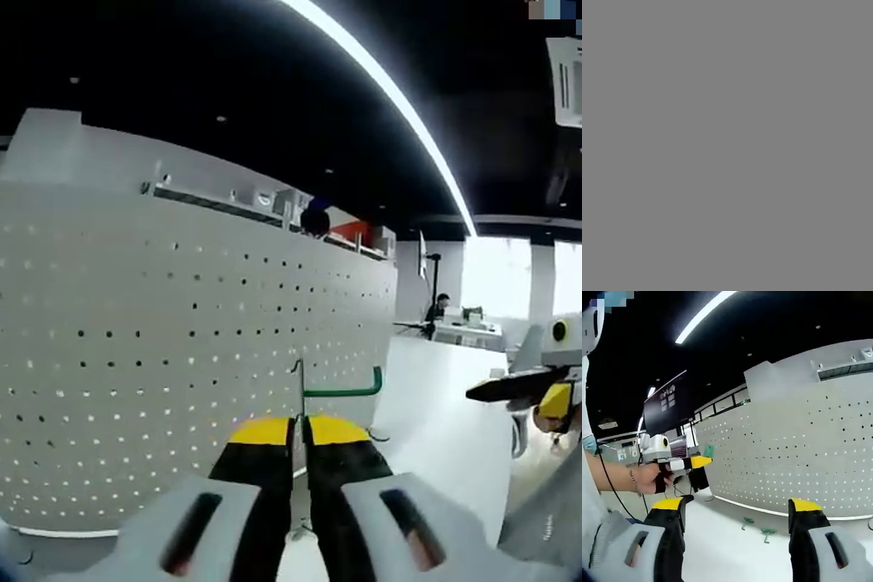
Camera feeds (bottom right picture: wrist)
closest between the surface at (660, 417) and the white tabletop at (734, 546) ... white tabletop at (734, 546)
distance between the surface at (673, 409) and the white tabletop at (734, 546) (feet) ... 3
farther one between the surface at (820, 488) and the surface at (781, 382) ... surface at (781, 382)
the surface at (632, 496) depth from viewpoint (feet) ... 7
